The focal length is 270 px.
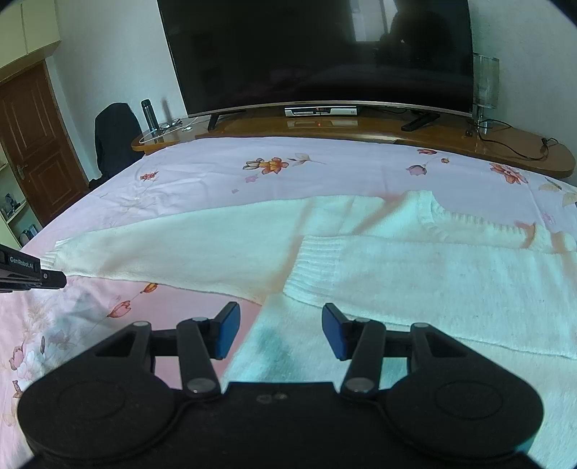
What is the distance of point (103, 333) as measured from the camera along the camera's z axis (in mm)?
203

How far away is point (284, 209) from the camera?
0.307 meters

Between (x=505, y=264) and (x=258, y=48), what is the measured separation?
994 millimetres

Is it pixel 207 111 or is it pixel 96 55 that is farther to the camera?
pixel 96 55

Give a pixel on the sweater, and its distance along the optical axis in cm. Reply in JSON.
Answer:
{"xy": [397, 274], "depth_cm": 20.2}

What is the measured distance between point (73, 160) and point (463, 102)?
3.445 m

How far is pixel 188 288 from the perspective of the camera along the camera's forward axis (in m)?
0.234

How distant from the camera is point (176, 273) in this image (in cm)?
25.2

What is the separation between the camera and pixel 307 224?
276 millimetres

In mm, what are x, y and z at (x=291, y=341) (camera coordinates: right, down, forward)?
(7, 66, 175)

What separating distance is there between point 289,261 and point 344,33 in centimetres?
80.8

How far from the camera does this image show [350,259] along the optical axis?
0.224 m

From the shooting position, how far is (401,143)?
0.658 meters

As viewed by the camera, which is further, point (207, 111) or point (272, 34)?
point (207, 111)

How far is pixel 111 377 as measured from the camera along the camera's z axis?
5.1 cm

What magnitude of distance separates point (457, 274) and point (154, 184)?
1.526ft

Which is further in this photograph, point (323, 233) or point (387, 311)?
point (323, 233)

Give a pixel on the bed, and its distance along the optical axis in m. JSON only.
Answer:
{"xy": [216, 173], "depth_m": 0.418}

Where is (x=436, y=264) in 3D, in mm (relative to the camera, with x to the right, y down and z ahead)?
(131, 17, 200)
